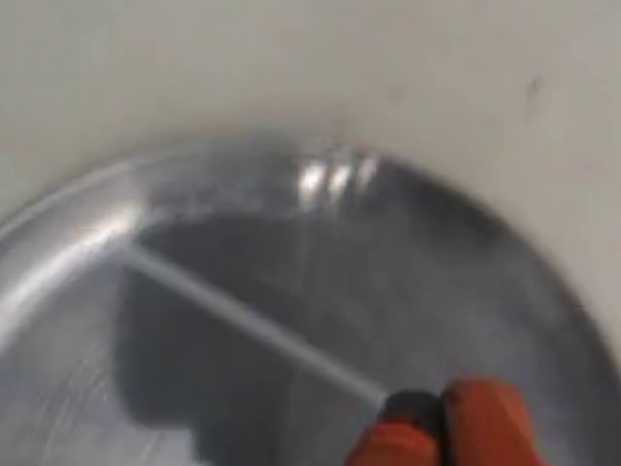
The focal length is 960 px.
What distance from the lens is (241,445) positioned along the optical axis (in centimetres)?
34.2

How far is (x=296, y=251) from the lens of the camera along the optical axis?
367mm

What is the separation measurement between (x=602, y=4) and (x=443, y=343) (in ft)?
0.585

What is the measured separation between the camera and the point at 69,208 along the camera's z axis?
0.365 metres

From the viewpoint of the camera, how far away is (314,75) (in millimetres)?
404

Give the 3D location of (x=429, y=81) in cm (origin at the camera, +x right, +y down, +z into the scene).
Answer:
(5.0, -6.4, 40.3)

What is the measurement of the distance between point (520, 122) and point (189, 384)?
17.0 centimetres

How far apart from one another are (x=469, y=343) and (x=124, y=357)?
0.123 meters

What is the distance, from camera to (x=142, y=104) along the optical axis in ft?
1.302

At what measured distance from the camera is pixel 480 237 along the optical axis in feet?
1.215

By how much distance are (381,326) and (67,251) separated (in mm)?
116

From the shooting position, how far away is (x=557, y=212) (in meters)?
0.381

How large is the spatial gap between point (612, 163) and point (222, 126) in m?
0.161

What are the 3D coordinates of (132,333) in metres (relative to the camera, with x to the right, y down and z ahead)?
(-0.062, 0.036, 0.356)

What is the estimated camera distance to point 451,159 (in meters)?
0.390

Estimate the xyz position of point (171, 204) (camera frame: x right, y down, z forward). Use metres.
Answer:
(-0.051, -0.011, 0.370)

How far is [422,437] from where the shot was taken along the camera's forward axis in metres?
0.100

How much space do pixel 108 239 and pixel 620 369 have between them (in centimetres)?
19.5
